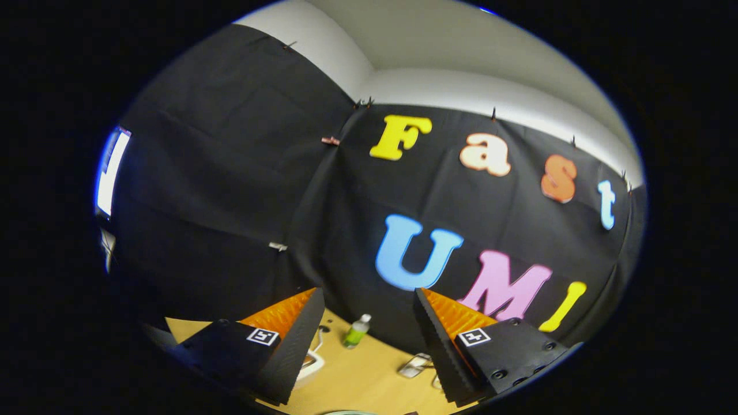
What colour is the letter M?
Pinkish purple
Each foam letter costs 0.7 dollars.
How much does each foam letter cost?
Each foam letter costs 0.7 dollars.
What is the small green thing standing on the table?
A bottle
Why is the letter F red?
The letter F is actually yellow, not red.
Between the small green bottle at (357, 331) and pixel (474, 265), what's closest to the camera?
In the depth comparison of the small green bottle at (357, 331) and pixel (474, 265), the closer one is the small green bottle at (357, 331).
